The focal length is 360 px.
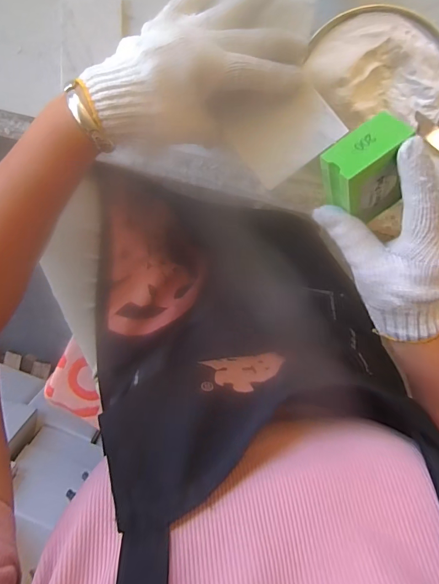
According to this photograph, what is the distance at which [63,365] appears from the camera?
67.1 cm

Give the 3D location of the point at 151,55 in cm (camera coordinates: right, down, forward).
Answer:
(-4.6, -16.0, 20.4)

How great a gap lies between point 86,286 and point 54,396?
31.1 centimetres

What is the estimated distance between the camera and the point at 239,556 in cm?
23.4

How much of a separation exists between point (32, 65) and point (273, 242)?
0.402 m

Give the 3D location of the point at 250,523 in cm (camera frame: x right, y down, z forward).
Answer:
(1.1, 11.1, 24.4)

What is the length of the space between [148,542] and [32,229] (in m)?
0.202

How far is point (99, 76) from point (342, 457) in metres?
0.286

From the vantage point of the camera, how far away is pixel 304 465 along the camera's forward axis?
0.872 feet

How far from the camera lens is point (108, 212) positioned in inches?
17.63

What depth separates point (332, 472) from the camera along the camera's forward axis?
0.870 ft

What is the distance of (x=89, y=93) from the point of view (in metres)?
0.207

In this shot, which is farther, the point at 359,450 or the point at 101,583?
the point at 359,450

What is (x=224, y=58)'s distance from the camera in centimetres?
21.4

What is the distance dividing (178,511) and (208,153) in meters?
0.323

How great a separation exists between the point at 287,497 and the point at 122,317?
0.943 ft

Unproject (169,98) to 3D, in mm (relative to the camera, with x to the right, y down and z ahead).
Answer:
(-36, -137, 222)

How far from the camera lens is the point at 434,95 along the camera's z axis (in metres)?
0.344

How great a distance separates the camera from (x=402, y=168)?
0.258 meters

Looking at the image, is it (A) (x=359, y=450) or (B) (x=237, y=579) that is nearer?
(B) (x=237, y=579)
